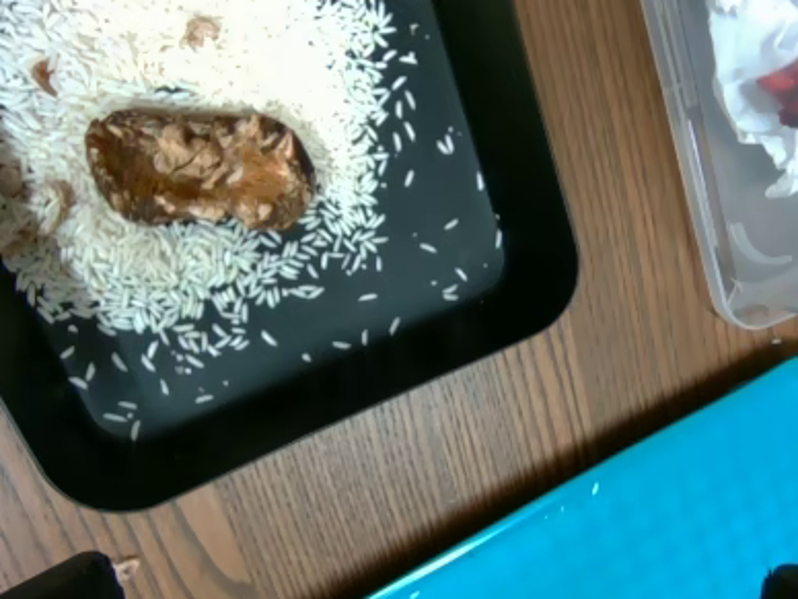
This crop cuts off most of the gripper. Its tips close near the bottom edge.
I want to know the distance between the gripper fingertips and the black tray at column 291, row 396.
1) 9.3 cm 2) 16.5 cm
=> 2)
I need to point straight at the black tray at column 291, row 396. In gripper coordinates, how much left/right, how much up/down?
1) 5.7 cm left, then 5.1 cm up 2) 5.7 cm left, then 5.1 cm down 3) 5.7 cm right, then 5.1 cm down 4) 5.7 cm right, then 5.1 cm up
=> 2)
